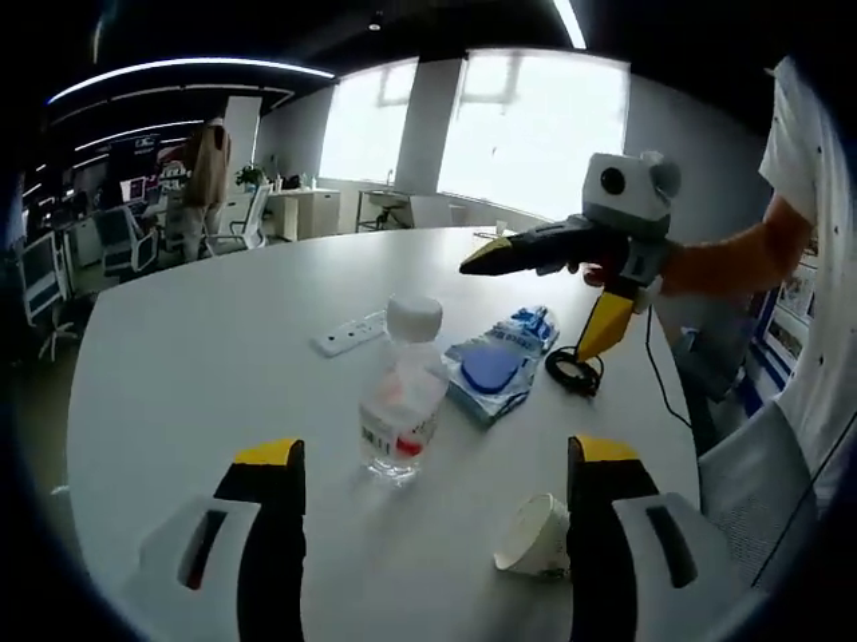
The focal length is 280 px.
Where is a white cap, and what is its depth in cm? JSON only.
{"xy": [415, 317], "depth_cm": 15.5}
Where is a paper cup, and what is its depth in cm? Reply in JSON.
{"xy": [530, 549], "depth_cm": 13.6}
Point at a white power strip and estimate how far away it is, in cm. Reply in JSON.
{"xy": [362, 331], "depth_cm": 44.3}
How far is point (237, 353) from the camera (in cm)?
32.6
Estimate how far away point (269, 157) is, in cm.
437.3
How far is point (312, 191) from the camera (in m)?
2.81
